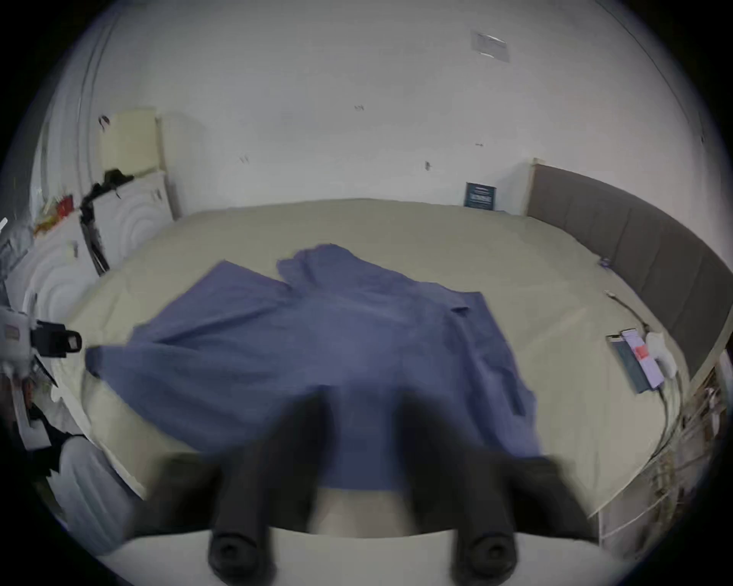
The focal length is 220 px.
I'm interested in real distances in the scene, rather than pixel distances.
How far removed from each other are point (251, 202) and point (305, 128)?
517 millimetres

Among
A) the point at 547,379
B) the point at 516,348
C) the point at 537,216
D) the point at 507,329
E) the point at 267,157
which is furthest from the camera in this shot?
the point at 267,157

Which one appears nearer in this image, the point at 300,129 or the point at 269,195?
the point at 300,129

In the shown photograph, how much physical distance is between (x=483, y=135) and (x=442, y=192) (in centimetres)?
39.6

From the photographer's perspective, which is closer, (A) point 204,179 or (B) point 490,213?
(B) point 490,213

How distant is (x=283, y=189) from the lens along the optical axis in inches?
40.51

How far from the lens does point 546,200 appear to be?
735 mm

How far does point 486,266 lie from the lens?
438 millimetres

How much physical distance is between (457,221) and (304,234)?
0.529 metres

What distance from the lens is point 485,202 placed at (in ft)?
3.279

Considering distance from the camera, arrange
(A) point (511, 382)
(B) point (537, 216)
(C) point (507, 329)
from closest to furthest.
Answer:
(A) point (511, 382) → (C) point (507, 329) → (B) point (537, 216)

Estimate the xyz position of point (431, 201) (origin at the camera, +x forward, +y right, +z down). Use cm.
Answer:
(103.6, 34.2, -48.0)

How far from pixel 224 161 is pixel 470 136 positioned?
1.337m

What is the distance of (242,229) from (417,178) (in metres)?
0.837

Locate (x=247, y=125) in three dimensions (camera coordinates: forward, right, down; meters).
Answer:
(0.812, -0.633, -0.895)

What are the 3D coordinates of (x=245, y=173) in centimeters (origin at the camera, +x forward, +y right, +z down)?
(97.0, -67.6, -67.2)

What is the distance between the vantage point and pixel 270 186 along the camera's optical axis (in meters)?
1.019

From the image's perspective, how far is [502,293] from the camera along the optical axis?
1.172 ft

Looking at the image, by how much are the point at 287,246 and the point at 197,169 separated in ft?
3.728

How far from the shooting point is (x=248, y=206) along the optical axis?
108.1cm

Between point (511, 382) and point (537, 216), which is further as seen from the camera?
point (537, 216)

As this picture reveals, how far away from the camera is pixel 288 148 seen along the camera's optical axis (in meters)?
0.903

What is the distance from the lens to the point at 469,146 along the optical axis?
2.770ft
